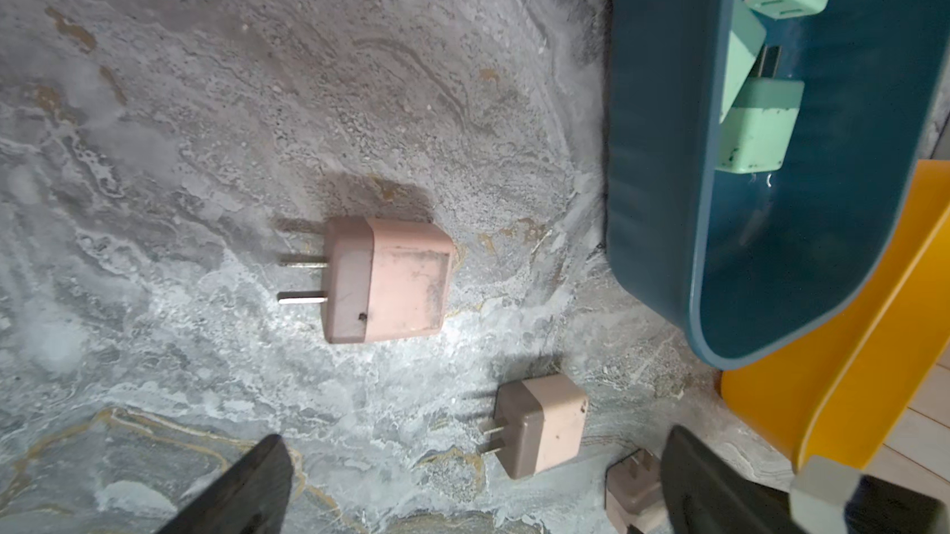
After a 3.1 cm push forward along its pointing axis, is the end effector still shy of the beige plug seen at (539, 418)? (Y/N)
Y.

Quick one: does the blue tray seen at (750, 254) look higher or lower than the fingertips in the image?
Higher.

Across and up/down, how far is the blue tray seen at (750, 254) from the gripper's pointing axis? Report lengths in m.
Right 0.175 m, down 0.035 m.

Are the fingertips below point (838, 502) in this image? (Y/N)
N.

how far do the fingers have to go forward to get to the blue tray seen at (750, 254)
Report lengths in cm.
14.6 cm.

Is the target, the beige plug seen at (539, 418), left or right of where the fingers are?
Right.

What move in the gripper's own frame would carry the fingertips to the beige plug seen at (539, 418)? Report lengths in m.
Right 0.032 m, down 0.078 m, forward 0.067 m.

